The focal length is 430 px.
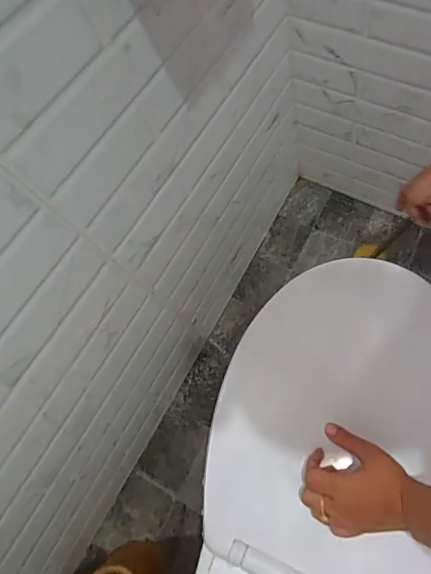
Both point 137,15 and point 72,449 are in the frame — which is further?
point 72,449

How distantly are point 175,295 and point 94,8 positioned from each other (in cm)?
51.4

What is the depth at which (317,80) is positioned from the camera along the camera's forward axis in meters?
0.784

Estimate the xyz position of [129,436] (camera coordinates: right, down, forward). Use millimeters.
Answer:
(-153, 272, 962)

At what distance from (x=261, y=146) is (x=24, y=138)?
0.549 metres

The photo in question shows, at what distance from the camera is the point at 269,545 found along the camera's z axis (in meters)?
0.567

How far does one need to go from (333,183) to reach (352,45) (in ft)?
1.583

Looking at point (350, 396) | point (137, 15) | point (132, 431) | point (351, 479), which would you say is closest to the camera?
point (137, 15)

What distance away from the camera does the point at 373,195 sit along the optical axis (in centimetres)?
104.9

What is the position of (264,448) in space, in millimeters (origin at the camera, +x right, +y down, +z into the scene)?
(71, 198, 607)

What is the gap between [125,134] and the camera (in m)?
0.486

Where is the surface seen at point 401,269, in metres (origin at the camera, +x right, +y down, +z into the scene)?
(0.288, -0.030, 0.628)

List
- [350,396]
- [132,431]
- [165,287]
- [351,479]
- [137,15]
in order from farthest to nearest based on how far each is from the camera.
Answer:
[132,431]
[165,287]
[350,396]
[351,479]
[137,15]

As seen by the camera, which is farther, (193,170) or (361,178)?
(361,178)

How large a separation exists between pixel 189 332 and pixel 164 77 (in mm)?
580

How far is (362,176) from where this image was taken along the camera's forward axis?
1000mm

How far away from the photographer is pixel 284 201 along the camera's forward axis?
3.820ft

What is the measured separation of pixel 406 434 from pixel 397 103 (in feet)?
1.816

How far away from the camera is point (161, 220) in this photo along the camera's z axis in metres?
0.651

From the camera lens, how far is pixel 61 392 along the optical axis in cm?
65.6

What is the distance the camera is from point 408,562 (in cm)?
53.1

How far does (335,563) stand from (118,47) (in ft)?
2.026

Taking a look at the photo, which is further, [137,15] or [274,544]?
[274,544]
